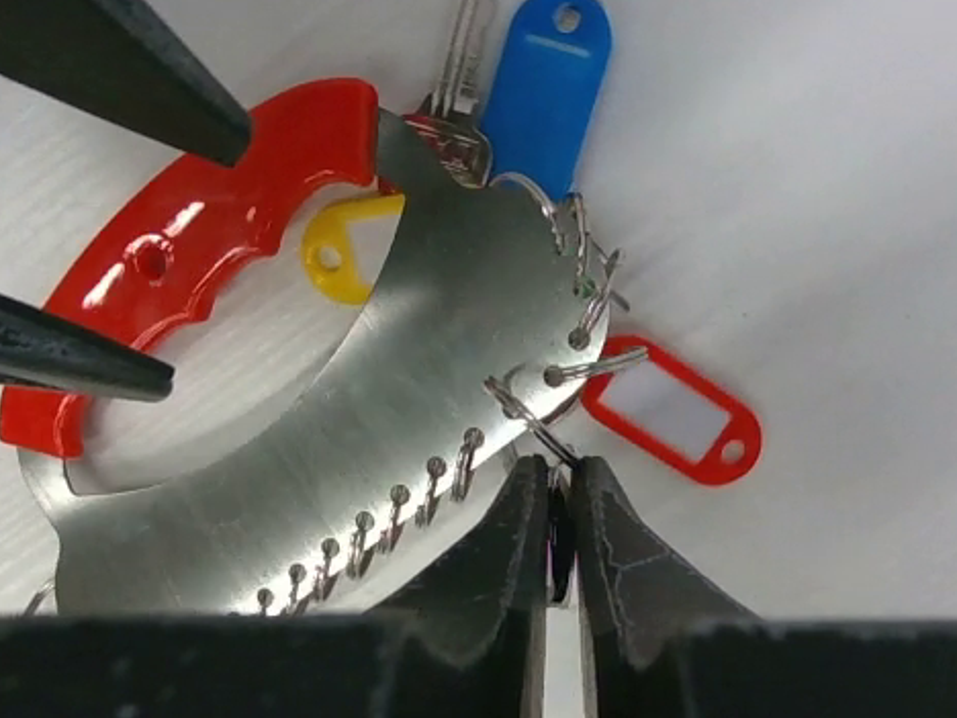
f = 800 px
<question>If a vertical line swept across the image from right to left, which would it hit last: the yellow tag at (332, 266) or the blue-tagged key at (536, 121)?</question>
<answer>the yellow tag</answer>
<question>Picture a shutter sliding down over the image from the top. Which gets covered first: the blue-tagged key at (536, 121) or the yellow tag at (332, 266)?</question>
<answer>the blue-tagged key</answer>
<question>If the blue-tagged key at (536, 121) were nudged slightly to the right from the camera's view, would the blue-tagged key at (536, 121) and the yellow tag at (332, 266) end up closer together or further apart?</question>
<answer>further apart</answer>
